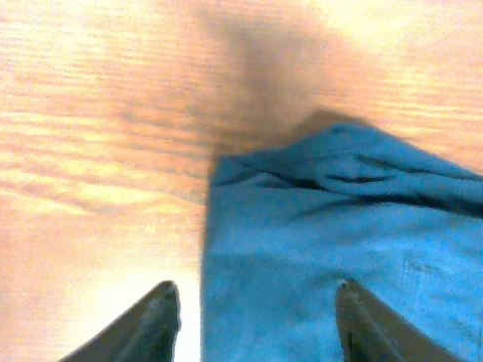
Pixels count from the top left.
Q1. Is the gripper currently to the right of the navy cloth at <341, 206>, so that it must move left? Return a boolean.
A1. false

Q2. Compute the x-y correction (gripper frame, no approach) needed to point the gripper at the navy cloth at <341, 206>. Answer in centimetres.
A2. right: 6.5 centimeters; down: 5.5 centimeters

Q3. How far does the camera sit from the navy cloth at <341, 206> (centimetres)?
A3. approximately 25.0 centimeters

